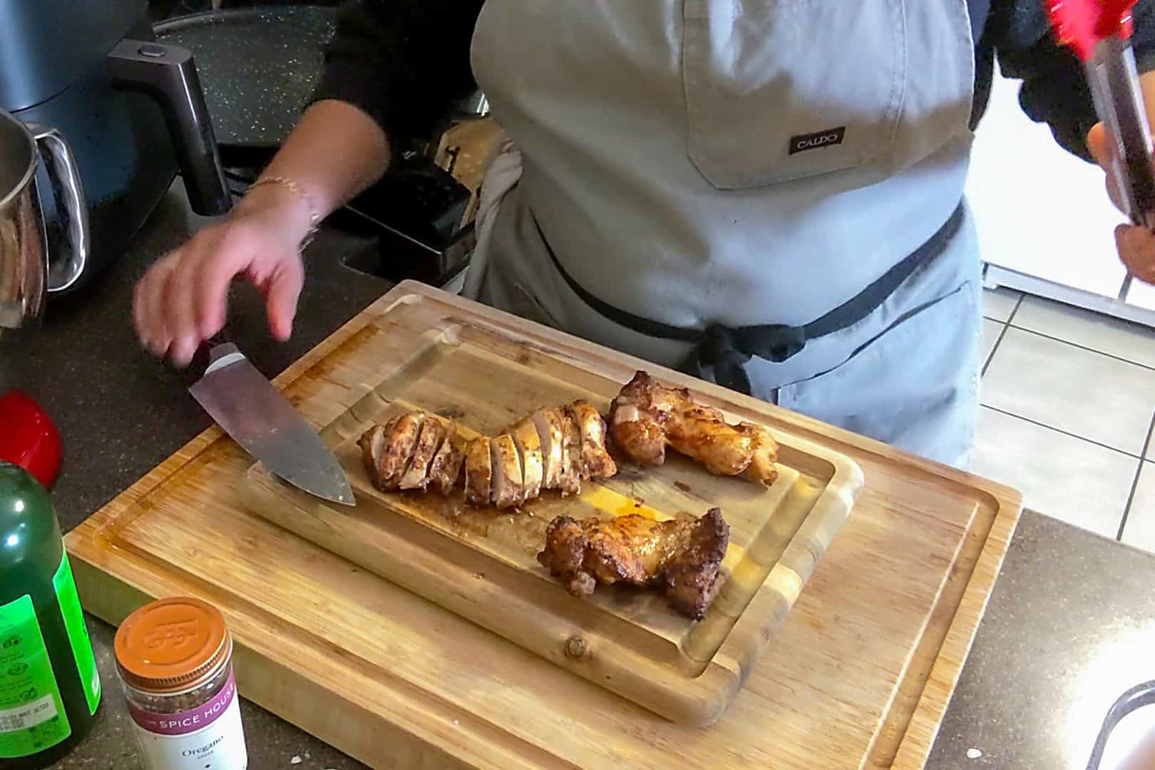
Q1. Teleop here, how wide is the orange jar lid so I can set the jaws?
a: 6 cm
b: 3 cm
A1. a: 6 cm

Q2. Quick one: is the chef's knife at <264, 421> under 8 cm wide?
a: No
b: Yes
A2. b: Yes

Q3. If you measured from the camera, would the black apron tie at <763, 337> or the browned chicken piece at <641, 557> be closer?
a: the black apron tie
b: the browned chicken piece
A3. b: the browned chicken piece

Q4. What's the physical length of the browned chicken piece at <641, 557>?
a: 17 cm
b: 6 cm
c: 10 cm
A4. c: 10 cm

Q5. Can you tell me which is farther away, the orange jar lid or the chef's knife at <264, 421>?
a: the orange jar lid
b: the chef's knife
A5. b: the chef's knife

